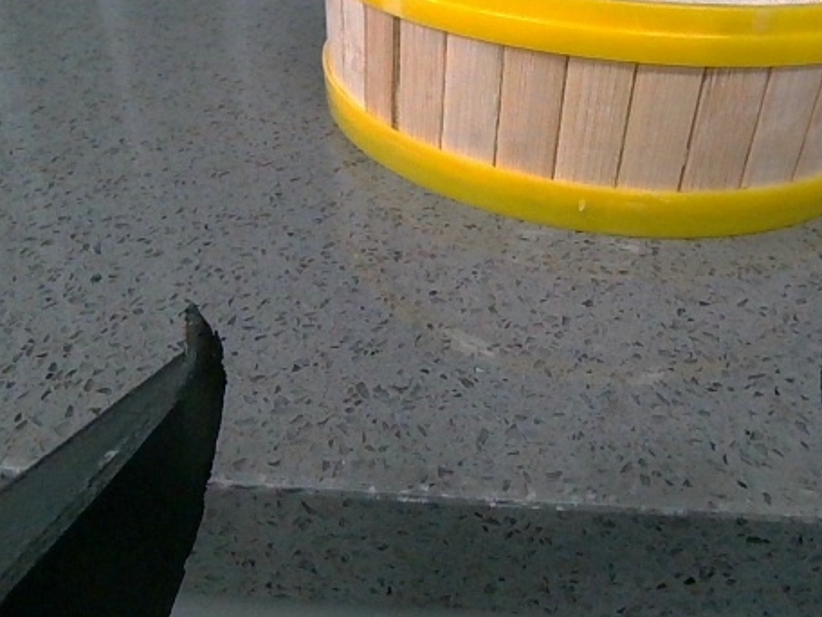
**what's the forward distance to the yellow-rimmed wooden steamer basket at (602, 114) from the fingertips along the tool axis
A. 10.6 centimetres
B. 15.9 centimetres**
A

